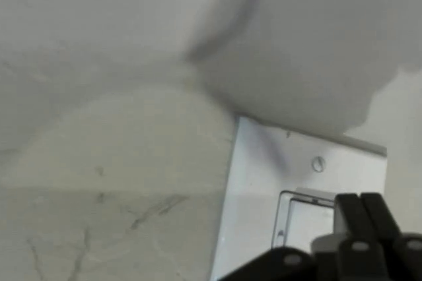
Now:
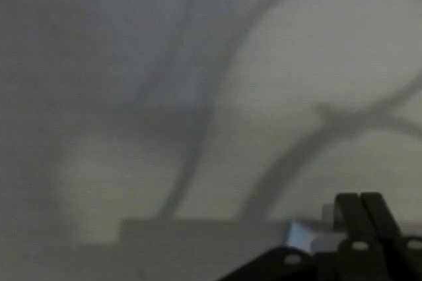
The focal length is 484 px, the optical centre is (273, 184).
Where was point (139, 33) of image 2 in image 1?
out of view
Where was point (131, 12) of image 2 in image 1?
out of view
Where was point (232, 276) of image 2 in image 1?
on the gripper
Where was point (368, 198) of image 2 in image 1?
on the gripper
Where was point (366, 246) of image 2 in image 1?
on the gripper
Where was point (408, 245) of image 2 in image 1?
on the gripper
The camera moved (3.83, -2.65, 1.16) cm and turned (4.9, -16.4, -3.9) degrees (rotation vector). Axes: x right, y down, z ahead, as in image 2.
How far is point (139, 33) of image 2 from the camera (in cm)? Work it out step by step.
Match in image 1: out of view, so can't triangulate
Estimated depth ≈ 19.3 cm
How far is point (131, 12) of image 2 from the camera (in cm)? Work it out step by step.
Match in image 1: out of view, so can't triangulate
Estimated depth ≈ 19.3 cm
